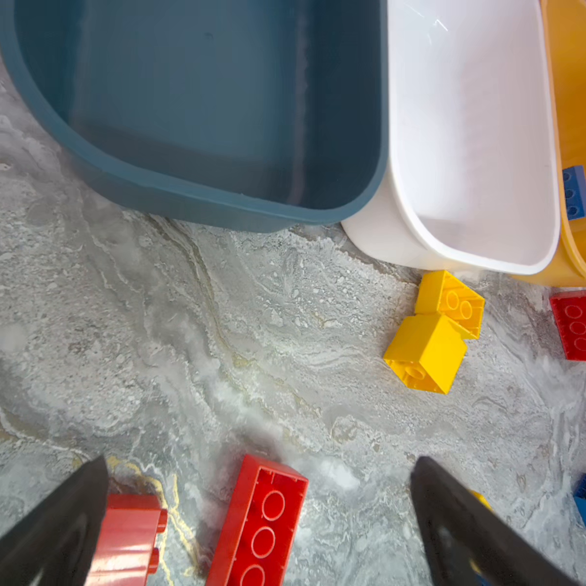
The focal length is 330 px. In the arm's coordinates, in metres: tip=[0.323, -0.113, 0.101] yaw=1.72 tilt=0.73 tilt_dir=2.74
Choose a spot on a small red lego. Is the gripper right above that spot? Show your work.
Small red lego: at (129, 537)
Going straight down, the gripper lands at: (184, 413)
Offset right in the image ≈ -0.026 m
Offset up in the image ≈ -0.045 m
Image right, in the arm's axes = (cos(yaw), sin(yaw)) = (cos(1.72), sin(1.72)) = (-0.149, 0.989)
Image up, in the arm's axes = (-sin(yaw), cos(yaw)) = (-0.989, -0.149)
Move = offset right × image right + offset up × image up = -0.026 × (-0.149, 0.989) + (-0.045) × (-0.989, -0.149) = (0.048, -0.019) m
Target = tip + move = (0.323, -0.113) + (0.048, -0.019) = (0.371, -0.132) m
Distance to move = √(0.048² + (-0.019)²) = 0.052 m
Lined up (within 0.02 m)? 0.052 ≥ 0.02, so no
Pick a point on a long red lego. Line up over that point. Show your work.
Long red lego: at (261, 523)
Going straight down, the gripper lands at: (184, 413)
Offset right in the image ≈ 0.038 m
Offset up in the image ≈ -0.051 m
Image right, in the arm's axes = (cos(yaw), sin(yaw)) = (cos(1.72), sin(1.72)) = (-0.149, 0.989)
Image up, in the arm's axes = (-sin(yaw), cos(yaw)) = (-0.989, -0.149)
Move = offset right × image right + offset up × image up = 0.038 × (-0.149, 0.989) + (-0.051) × (-0.989, -0.149) = (0.045, 0.045) m
Target = tip + move = (0.323, -0.113) + (0.045, 0.045) = (0.368, -0.068) m
Distance to move = √(0.045² + 0.045²) = 0.064 m
Lined up before the move (within 0.02 m)? 0.064 ≥ 0.02, so no
